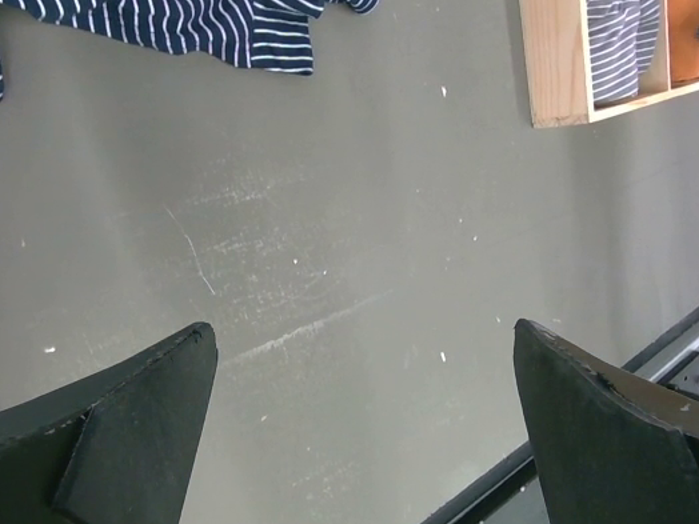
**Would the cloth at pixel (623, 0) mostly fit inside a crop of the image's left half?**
No.

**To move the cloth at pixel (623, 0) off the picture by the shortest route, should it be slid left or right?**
Right.

